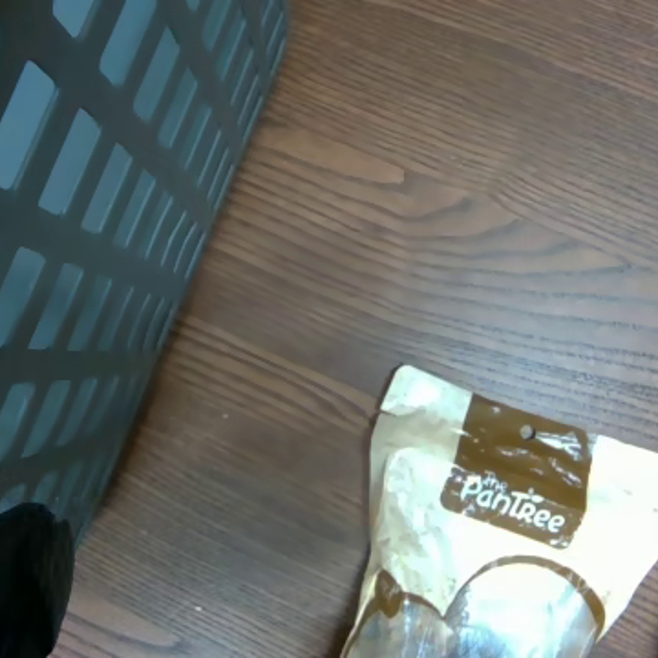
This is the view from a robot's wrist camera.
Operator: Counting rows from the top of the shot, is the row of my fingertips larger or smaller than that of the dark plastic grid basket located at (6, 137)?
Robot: larger
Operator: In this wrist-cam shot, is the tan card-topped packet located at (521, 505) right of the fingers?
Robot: yes
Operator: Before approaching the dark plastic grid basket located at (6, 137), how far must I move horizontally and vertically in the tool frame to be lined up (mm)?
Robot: left 74 mm / up 53 mm
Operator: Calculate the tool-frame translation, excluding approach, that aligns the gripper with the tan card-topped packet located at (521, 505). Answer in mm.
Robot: right 89 mm / down 139 mm
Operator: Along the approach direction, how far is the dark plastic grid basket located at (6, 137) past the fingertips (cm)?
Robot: 6.4 cm
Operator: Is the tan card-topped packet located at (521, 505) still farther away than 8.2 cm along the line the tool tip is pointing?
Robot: yes
